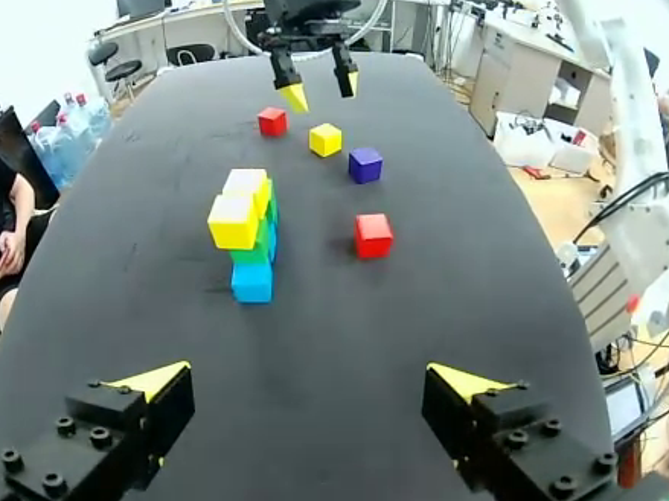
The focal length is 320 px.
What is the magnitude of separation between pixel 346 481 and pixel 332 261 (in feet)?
0.660

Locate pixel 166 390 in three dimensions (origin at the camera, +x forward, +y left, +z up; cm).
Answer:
(8.0, 4.9, -4.2)

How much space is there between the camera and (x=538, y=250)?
1.088 ft

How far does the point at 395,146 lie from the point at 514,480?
1.447 feet

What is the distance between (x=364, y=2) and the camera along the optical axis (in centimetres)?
221.4

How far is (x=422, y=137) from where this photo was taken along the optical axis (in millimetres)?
459

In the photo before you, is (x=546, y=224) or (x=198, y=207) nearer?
(x=198, y=207)

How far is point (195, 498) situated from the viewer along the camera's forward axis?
0.560 ft

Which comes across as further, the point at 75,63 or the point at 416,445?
the point at 75,63

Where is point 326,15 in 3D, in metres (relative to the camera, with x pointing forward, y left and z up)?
(0.313, 0.003, 0.284)

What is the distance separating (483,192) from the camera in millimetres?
388

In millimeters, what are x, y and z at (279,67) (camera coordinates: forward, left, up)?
(319, 59, 209)

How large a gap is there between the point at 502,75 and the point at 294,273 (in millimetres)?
2032

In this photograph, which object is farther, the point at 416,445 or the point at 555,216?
the point at 555,216

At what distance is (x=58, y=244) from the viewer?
1.021 ft

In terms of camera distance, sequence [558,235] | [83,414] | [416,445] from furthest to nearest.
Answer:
[558,235], [416,445], [83,414]

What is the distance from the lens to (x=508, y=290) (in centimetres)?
29.7

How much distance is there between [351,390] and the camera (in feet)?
0.775

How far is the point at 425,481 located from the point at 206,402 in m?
0.184

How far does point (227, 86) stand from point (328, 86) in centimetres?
20.9

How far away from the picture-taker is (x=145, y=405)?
6.7 cm

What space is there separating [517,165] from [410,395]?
200.0 centimetres

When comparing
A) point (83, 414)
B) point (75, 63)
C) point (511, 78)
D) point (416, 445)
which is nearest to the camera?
point (83, 414)
